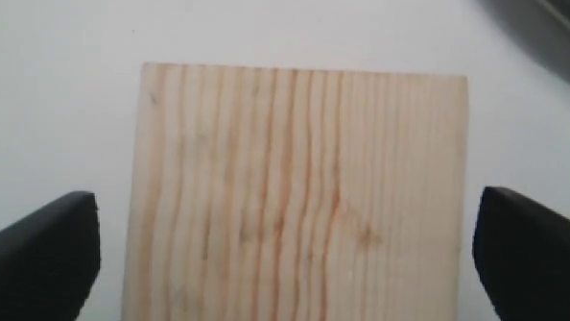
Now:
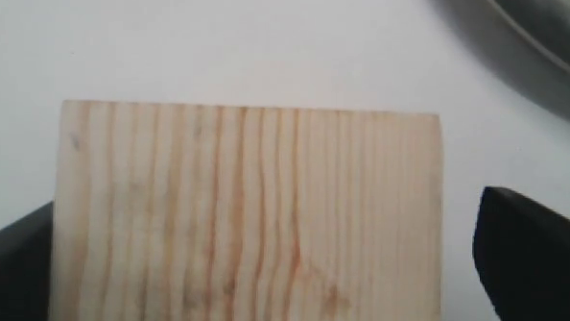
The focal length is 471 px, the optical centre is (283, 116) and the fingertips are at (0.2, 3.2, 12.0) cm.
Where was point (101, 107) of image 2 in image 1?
[175, 69]
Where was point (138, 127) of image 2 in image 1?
[205, 86]
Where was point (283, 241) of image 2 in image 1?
[325, 186]
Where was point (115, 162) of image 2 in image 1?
[185, 116]
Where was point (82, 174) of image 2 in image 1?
[158, 126]
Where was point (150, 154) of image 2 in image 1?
[214, 109]
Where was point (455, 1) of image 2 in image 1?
out of view
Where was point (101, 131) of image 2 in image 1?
[174, 89]
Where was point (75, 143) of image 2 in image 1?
[153, 99]
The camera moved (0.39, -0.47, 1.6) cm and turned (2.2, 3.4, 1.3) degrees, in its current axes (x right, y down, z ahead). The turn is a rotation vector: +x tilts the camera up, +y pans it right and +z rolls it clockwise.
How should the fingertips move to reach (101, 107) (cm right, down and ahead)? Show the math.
Match in image 1: (175, 69)
Lens distortion: small
Corrected for the turn = (175, 69) rotated by (-2.2, -3.4, -1.3) degrees = (145, 89)
Parallax in x = 145 - 101 = 44 px
Pixels from centre = 145 - 283 = -138 px
Depth = (focal length · move right - pixels from centre · move ahead) / parallax = (471 · 0.39 - (-138) · 1.6) / 44 = (183.69 - (-220.8)) / 44 = 404.49 / 44 = 9.2 cm
Right of the camera = (x - centre x) · depth / focal length = (101 - 283) · 9.2 / 471 = -3.6 cm
Down from the camera = (y - centre y) · depth / focal length = (107 - 116) · 9.2 / 471 = -0.2 cm
From the fingertips = (right, down, depth) - fingertips = (-3.6, -0.2, 9.2) - (0.2, 3.2, 12.0) = (-3.8, -3.4, -2.8) cm
Between the fingers? no
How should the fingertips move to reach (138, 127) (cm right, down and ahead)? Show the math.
Match in image 1: (205, 86)
Lens distortion: small
Corrected for the turn = (205, 86) rotated by (-2.2, -3.4, -1.3) degrees = (176, 106)
Parallax in x = 176 - 138 = 38 px
Pixels from centre = 176 - 283 = -107 px
Depth = (focal length · move right - pixels from centre · move ahead) / parallax = (471 · 0.39 - (-107) · 1.6) / 38 = (183.69 - (-171.2)) / 38 = 354.89 / 38 = 9.3 cm
Right of the camera = (x - centre x) · depth / focal length = (138 - 283) · 9.3 / 471 = -2.9 cm
Down from the camera = (y - centre y) · depth / focal length = (127 - 116) · 9.3 / 471 = 0.2 cm
From the fingertips = (right, down, depth) - fingertips = (-2.9, 0.2, 9.3) - (0.2, 3.2, 12.0) = (-3.1, -3.0, -2.7) cm
Between the fingers? no
